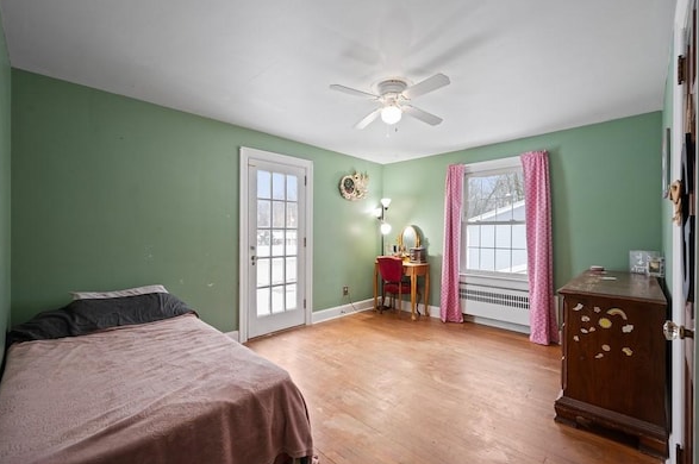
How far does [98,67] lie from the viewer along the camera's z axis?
2.40 metres

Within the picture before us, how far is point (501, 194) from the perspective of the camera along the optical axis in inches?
165

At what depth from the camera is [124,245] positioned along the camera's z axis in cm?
291

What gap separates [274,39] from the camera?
2024 millimetres

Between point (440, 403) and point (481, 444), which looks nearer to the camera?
point (481, 444)

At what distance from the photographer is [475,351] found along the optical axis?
11.0ft

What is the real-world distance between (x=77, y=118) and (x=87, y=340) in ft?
5.88

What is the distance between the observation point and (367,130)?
12.2ft

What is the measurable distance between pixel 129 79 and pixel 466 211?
399 cm

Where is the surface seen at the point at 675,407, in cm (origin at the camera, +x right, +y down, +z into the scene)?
(164, 88, 160)

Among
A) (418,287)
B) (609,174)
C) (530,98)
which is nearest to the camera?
(530,98)

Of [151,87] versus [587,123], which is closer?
[151,87]

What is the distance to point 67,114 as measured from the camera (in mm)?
2631

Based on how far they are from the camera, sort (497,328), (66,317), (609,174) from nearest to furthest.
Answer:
1. (66,317)
2. (609,174)
3. (497,328)

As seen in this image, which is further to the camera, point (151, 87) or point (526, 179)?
point (526, 179)

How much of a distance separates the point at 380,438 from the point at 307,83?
2.56 m

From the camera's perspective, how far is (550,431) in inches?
79.9

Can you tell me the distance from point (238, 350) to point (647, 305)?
2431 mm

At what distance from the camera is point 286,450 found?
1.58 metres

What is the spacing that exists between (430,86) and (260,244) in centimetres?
260

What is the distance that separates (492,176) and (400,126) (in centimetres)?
156

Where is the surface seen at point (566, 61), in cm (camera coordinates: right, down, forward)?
(149, -117, 221)

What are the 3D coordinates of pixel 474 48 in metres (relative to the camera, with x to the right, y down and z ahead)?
(0.80, -1.17, 2.06)
